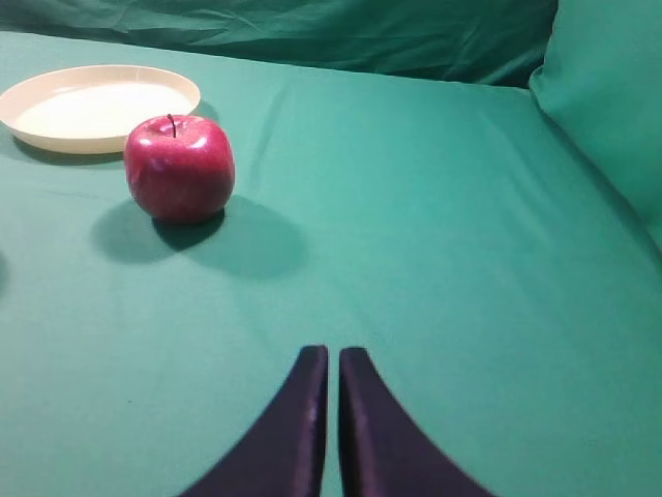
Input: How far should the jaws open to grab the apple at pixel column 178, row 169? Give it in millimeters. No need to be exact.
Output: About 72 mm.
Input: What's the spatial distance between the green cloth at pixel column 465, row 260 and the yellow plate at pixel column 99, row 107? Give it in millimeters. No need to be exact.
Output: The distance is about 402 mm.
